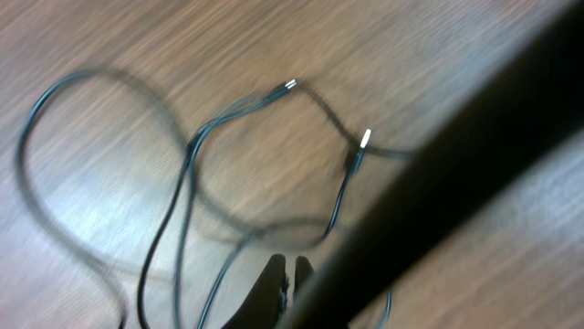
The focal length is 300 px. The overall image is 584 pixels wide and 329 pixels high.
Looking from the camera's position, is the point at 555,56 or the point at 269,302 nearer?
the point at 269,302

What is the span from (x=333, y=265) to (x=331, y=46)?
0.549 feet

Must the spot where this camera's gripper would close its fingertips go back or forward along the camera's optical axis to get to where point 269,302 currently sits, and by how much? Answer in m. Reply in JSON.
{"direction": "back", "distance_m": 0.031}

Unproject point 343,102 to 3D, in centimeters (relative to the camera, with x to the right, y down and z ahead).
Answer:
(3.8, -4.7, 22.4)

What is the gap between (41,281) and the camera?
0.726 ft

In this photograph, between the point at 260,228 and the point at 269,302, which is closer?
the point at 269,302

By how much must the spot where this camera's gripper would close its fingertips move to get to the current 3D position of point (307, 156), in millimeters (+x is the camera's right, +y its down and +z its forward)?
(13, -40, 130)

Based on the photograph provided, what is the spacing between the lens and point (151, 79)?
217 millimetres

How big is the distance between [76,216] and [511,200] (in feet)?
1.108

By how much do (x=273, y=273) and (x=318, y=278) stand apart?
0.528 ft

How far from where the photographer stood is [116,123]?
0.217 m

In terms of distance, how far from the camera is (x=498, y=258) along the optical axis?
0.775 ft

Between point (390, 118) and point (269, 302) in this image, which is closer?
point (269, 302)

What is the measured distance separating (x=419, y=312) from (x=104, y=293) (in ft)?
0.809

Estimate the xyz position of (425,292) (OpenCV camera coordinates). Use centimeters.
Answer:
(10.6, 10.2, 23.5)

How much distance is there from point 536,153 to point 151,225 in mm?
305

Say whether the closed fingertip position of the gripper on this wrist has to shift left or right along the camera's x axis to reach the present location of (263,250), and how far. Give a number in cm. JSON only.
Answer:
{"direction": "left", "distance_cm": 2.2}

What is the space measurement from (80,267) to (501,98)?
0.349m

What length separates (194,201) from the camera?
22.3cm

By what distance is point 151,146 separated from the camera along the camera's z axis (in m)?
0.219

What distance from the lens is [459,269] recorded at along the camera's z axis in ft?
0.772

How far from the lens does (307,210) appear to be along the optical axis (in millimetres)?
227

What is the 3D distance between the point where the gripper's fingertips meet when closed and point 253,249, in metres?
0.138

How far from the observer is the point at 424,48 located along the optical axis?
224mm

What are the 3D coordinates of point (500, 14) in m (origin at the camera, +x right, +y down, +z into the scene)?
(0.160, -0.116, 0.225)
